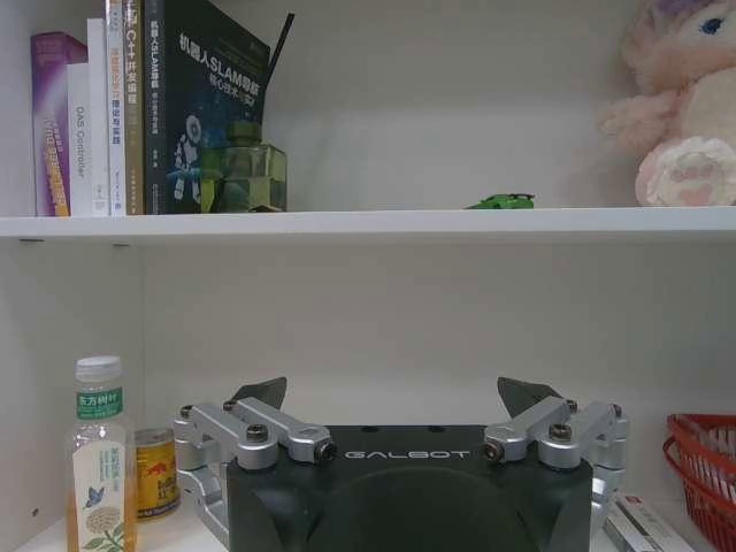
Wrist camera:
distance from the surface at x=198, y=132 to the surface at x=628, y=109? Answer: about 46.1 cm
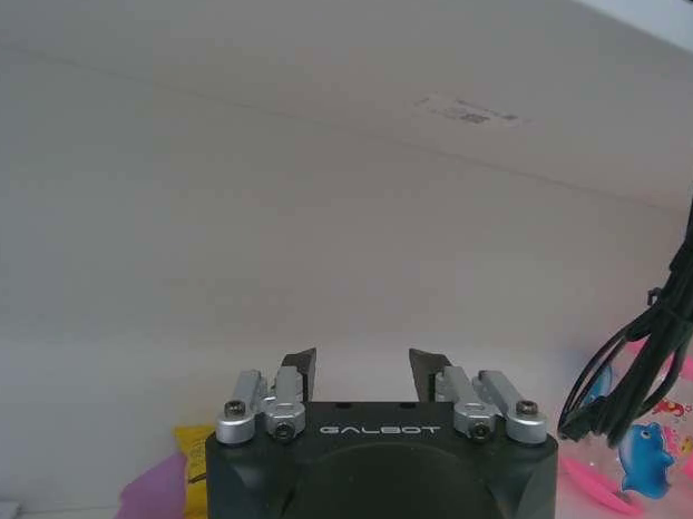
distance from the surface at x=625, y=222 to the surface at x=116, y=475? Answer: about 62.1 cm
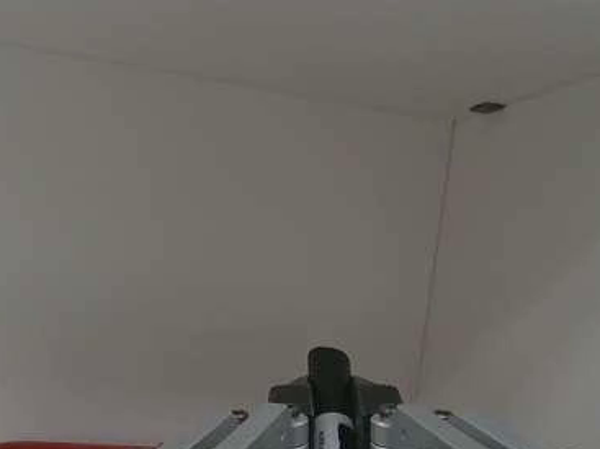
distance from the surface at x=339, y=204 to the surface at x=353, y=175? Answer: about 1.8 cm
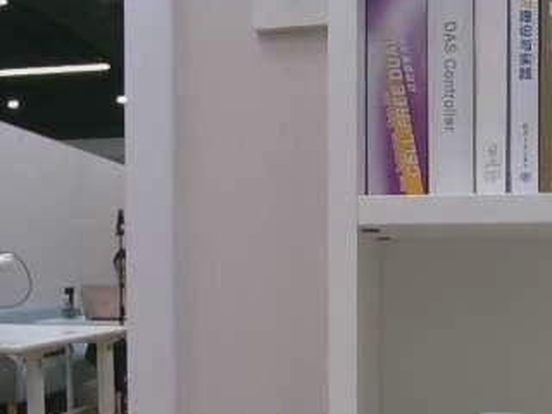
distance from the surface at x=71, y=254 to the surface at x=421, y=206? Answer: about 561.9 cm
